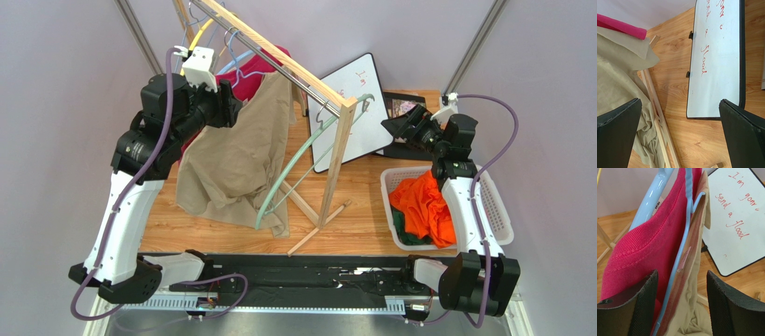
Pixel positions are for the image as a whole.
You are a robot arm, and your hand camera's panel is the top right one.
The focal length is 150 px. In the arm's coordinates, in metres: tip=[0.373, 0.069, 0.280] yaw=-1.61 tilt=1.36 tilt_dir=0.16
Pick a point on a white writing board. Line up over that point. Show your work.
White writing board: at (714, 52)
Where the gripper would land: (762, 125)
Gap right in the picture ≈ -0.016 m
Gap up in the picture ≈ 0.122 m
Picture right, in the arm's axes = (cos(yaw), sin(yaw)) = (cos(-1.61), sin(-1.61)) = (-0.039, -0.999)
Picture up, in the arm's axes = (-sin(yaw), cos(yaw)) = (0.999, -0.039)
Move = gap right * picture right + gap up * picture up = -0.016 * (-0.039, -0.999) + 0.122 * (0.999, -0.039) = (0.123, 0.011) m
Goal = tip + move = (0.373, 0.069) + (0.123, 0.011) = (0.496, 0.080) m
Length of the move = sqrt(0.123^2 + 0.011^2) = 0.123 m
Lined up to begin with (within 0.02 m)? 0.123 >= 0.02, so no
